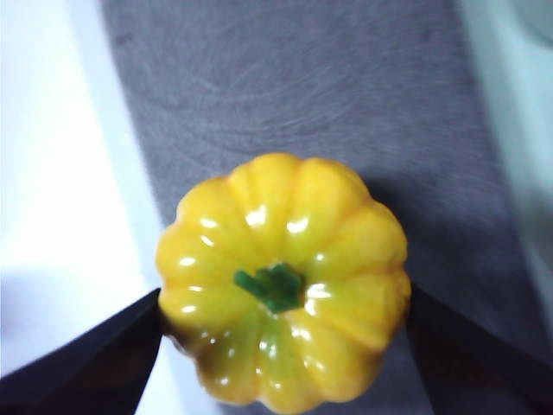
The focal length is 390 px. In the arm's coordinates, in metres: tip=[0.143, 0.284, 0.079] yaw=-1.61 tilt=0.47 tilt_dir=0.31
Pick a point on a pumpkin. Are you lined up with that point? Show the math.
Pumpkin: at (281, 280)
Spot straight below the gripper: (286, 299)
Gap right in the picture ≈ 0.004 m
Gap up in the picture ≈ 0.010 m
Picture right, in the arm's axes = (cos(yaw), sin(yaw)) = (cos(-1.61), sin(-1.61)) = (-0.039, -0.999)
Picture up, in the arm's axes = (-sin(yaw), cos(yaw)) = (0.999, -0.039)
Move = gap right * picture right + gap up * picture up = 0.004 * (-0.039, -0.999) + 0.010 * (0.999, -0.039) = (0.010, -0.004) m
Target = tip + move = (0.143, 0.284) + (0.010, -0.004) = (0.153, 0.280) m
Distance to move = sqrt(0.010^2 + (-0.004)^2) = 0.011 m
Lined up (within 0.02 m)? 0.011 < 0.02, so yes
